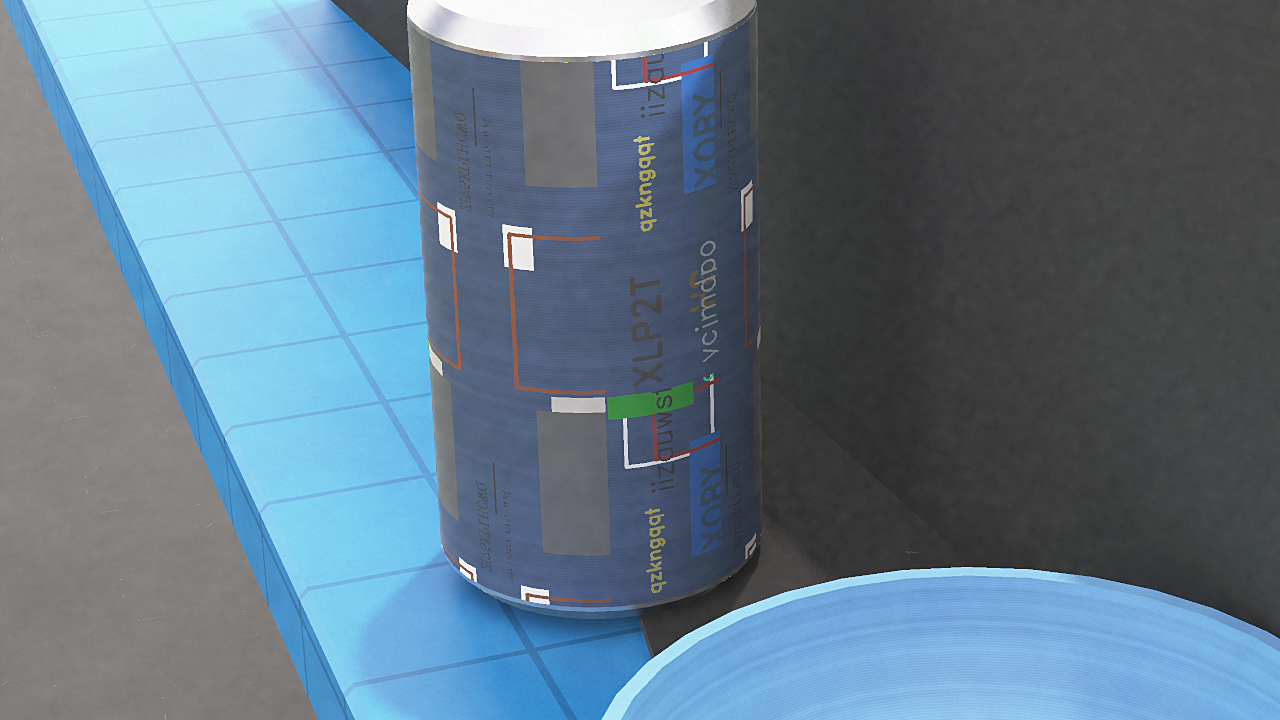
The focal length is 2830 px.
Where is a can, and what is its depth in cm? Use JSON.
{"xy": [591, 295], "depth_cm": 52.5}
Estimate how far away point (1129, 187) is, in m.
0.490
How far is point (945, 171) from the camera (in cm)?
55.3
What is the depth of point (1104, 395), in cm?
51.2
